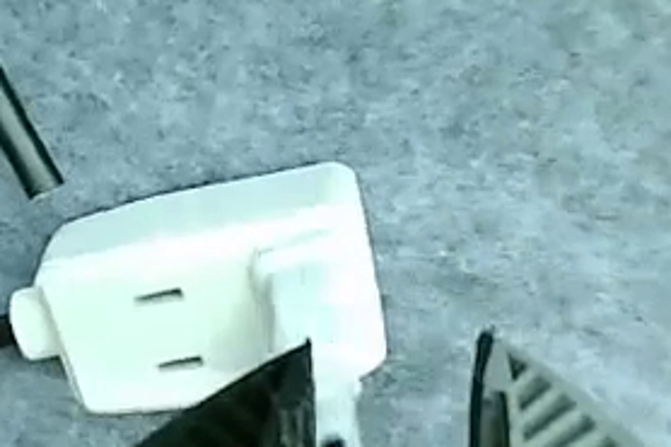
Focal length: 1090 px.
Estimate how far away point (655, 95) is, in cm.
16.8
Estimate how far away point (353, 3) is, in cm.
16.0
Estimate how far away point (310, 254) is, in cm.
15.1
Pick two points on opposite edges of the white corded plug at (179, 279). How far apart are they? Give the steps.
Actual span: about 5.2 cm
Endpoints: (43, 251), (381, 322)
Apparent span = sqrt((381 - 43)^2 + (322 - 251)^2) = 345 px
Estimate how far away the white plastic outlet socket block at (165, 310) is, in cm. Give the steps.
Actual span: about 5.7 cm
Endpoints: (15, 338), (373, 272)
Apparent span = sqrt((373 - 15)^2 + (338 - 272)^2) = 364 px
Depth = focal length * actual span / apparent span = 1090 * 5.7 / 364 = 17.1 cm
